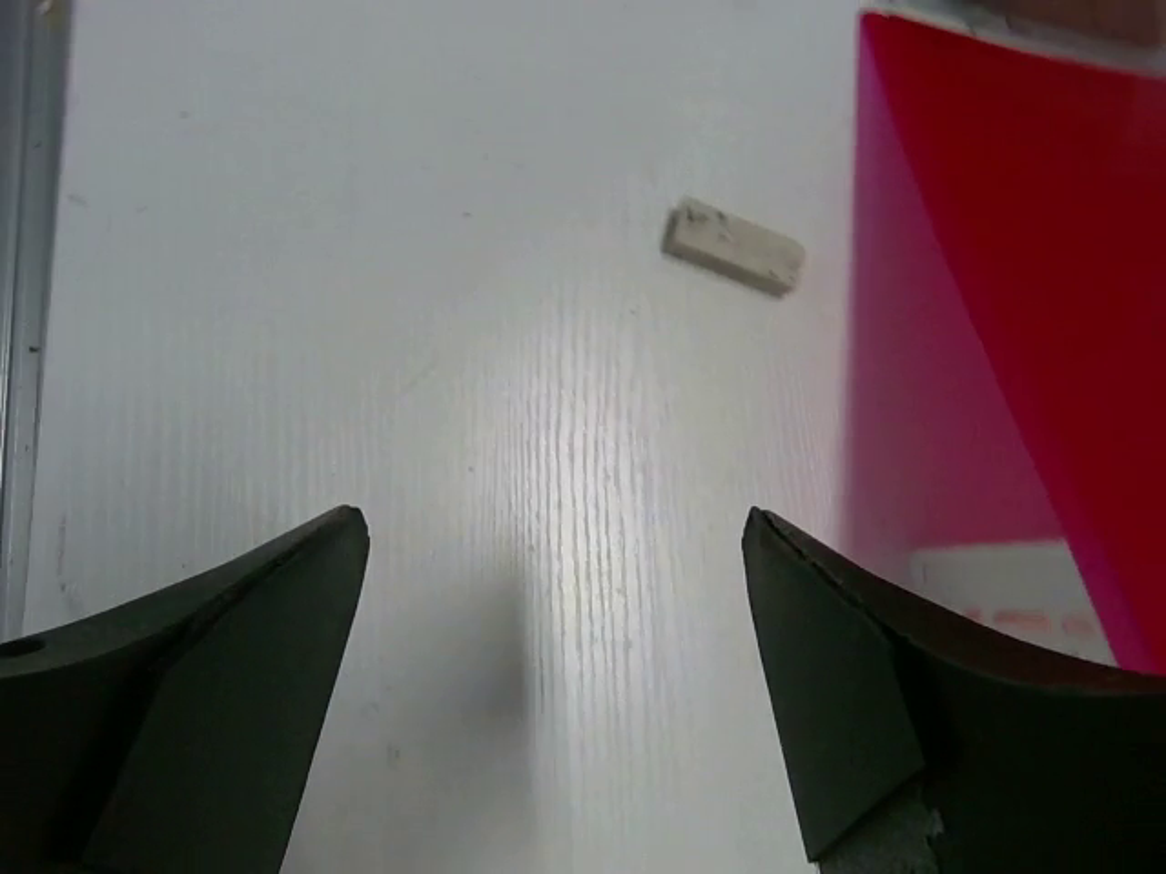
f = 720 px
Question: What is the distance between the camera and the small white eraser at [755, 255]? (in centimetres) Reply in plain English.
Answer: The depth of the small white eraser at [755, 255] is 28.1 cm.

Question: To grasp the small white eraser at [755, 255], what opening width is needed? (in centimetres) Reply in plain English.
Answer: Measured across, the small white eraser at [755, 255] comes to 2.2 cm.

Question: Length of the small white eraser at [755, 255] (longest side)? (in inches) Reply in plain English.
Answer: Measured end to end, the small white eraser at [755, 255] is approximately 2.2 in.

